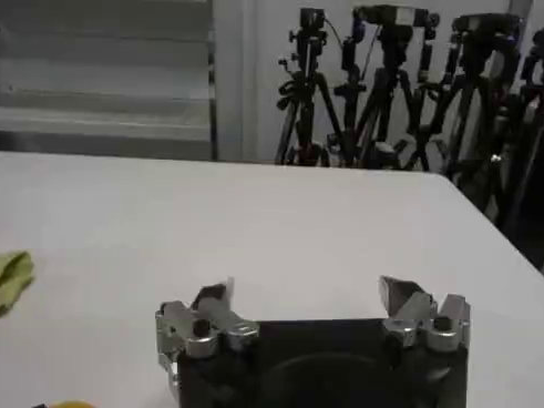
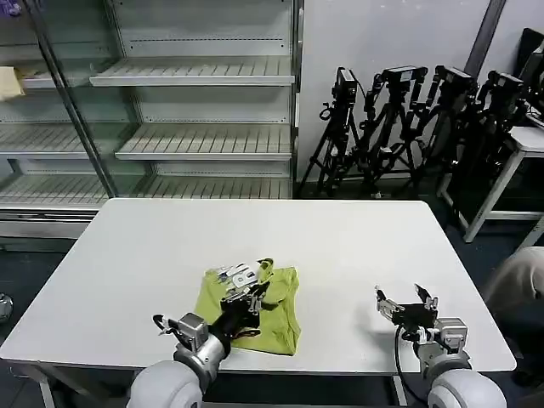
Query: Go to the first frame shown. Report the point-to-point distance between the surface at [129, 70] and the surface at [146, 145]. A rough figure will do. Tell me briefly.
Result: Looks like 276 mm.
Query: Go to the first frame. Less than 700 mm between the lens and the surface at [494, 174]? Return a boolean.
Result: False
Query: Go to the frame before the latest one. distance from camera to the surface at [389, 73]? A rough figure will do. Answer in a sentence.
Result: The camera is 1124 mm from the surface at [389, 73].
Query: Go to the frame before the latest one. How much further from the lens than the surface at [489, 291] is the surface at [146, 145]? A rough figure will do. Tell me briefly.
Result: Estimated 1121 mm.
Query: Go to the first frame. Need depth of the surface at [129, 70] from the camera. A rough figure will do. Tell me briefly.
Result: 1387 mm, roughly.
